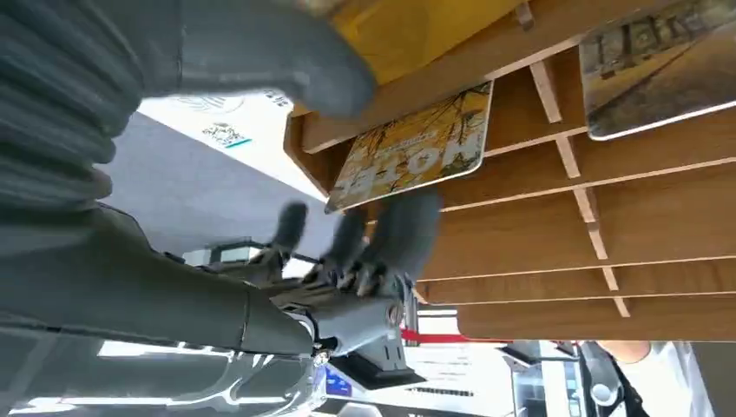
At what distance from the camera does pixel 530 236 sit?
0.191 meters

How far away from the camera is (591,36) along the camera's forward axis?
0.099 metres

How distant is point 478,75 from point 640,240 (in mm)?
107

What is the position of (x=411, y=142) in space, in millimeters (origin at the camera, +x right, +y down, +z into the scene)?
(14, -23, 125)

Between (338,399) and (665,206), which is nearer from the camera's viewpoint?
(665,206)

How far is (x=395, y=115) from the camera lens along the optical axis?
0.136 m

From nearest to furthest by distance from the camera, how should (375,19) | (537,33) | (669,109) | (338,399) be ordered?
1. (669,109)
2. (537,33)
3. (375,19)
4. (338,399)

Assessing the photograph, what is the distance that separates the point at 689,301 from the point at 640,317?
0.90 inches

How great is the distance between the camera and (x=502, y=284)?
0.215m

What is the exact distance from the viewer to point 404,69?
14.0cm

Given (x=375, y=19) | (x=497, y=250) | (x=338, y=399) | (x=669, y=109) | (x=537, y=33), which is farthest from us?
(x=338, y=399)

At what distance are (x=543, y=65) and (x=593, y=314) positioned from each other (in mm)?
159

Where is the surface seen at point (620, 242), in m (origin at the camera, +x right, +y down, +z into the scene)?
(0.110, 0.014, 0.163)

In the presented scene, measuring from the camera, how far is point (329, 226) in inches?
120.78

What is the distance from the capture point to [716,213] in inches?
5.86

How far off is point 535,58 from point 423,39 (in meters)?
0.043

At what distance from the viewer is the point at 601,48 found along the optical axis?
94 millimetres

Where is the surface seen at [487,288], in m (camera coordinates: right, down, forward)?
(0.070, 0.046, 0.220)

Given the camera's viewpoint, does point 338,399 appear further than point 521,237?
Yes

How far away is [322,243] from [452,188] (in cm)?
343.3

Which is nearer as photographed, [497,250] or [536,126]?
[536,126]

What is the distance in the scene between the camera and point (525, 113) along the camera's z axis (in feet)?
0.432
